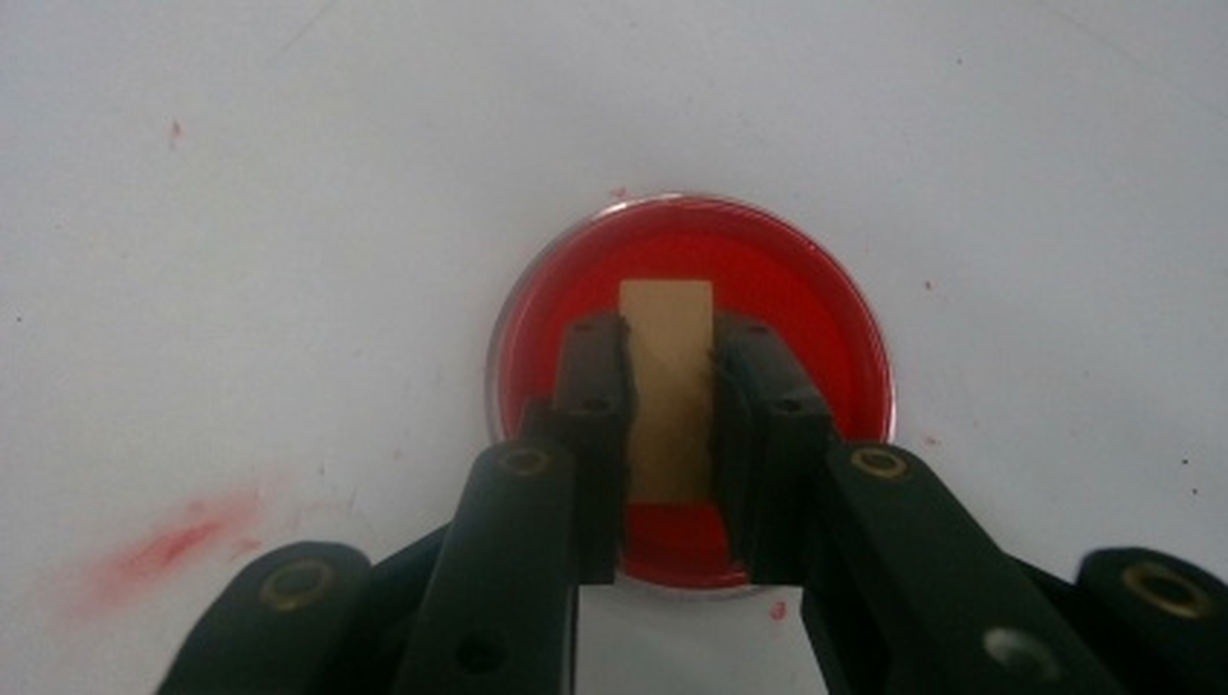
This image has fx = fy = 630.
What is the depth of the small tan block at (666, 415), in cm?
9.9
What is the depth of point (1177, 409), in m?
0.142
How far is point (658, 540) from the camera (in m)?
0.108
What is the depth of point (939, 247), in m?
0.146
